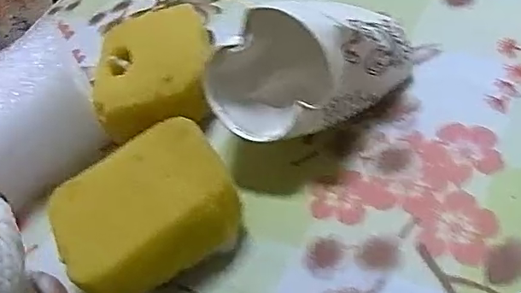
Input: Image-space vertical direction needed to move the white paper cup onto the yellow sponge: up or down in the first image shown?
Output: down
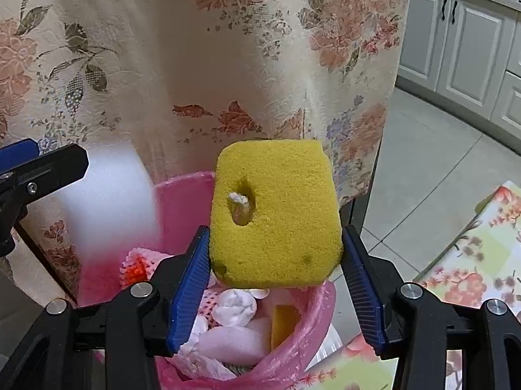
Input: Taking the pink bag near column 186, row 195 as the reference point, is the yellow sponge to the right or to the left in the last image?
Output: right
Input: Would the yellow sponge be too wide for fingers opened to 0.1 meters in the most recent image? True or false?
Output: false
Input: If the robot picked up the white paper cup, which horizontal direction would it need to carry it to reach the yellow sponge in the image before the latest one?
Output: left
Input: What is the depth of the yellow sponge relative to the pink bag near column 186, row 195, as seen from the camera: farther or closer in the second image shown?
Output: closer
